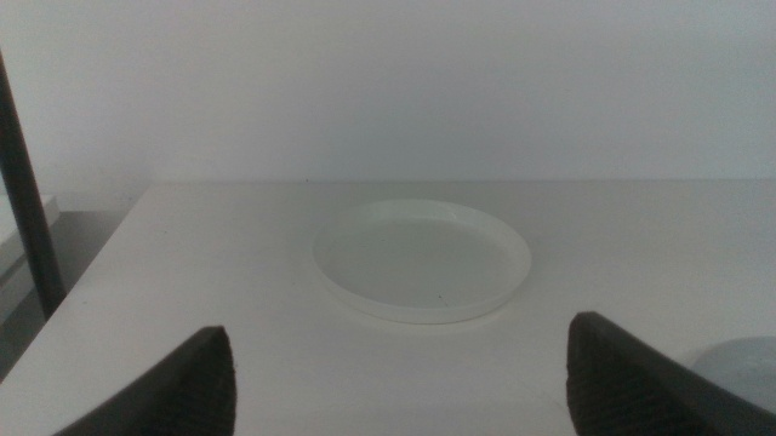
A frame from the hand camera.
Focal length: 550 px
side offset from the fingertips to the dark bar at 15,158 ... 26 cm left
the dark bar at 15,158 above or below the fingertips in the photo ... above
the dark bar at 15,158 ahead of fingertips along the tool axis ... 27 cm
